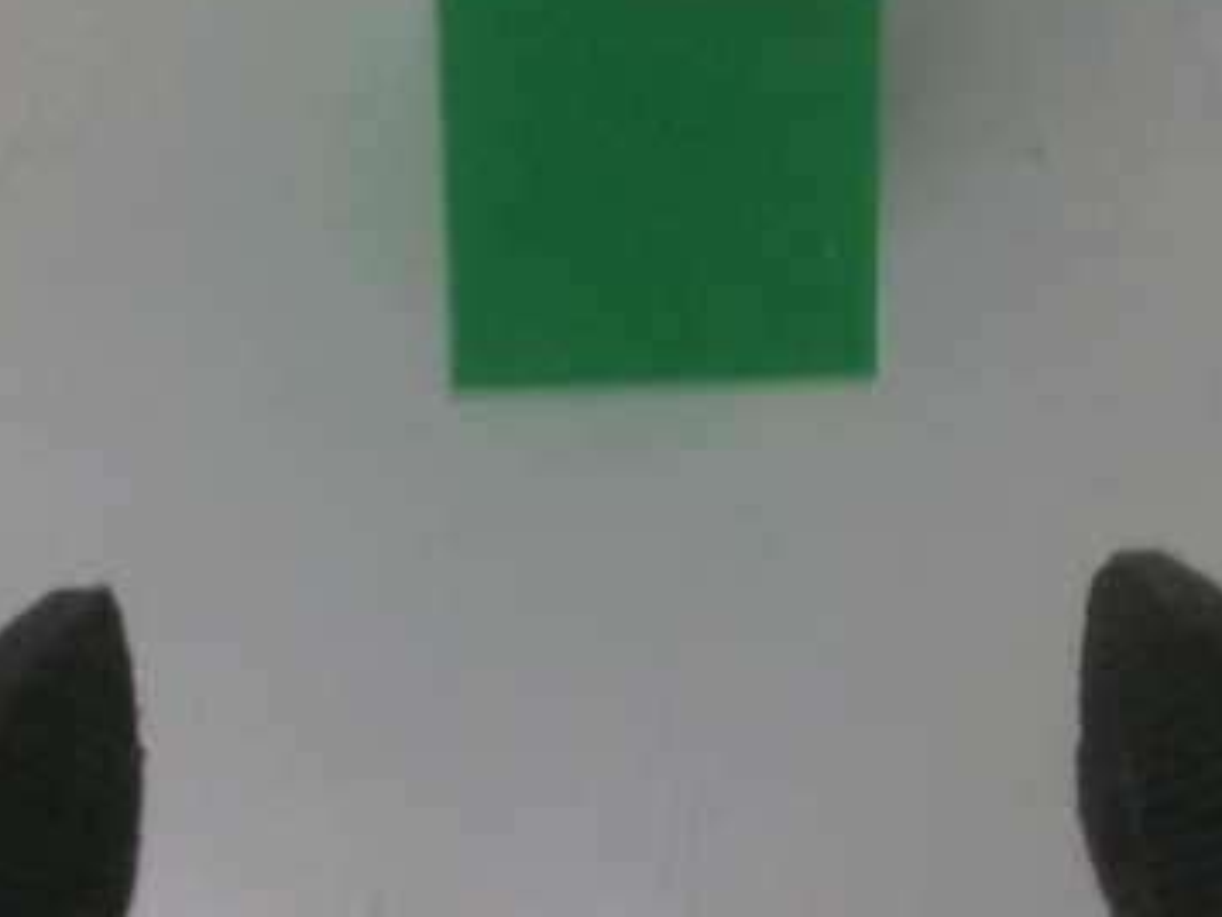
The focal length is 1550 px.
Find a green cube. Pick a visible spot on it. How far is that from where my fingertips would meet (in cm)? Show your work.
Where the fingertips would meet: pixel (635, 680), depth ≈ 11.9 cm
Green cube: pixel (657, 70), depth ≈ 16.9 cm
Ahead = object depth - fingertip depth = 16.9 - 11.9 = 5.0 cm
Right of the fingertips ≈ 0.4 cm
Down from the fingertips ≈ -5.4 cm
Distance = √(ahead² + right² + down²) = √(5.0² + 0.4² + (-5.4)²) = 7.4 cm
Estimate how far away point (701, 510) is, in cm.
23.0
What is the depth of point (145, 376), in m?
0.224
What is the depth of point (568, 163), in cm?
17.1
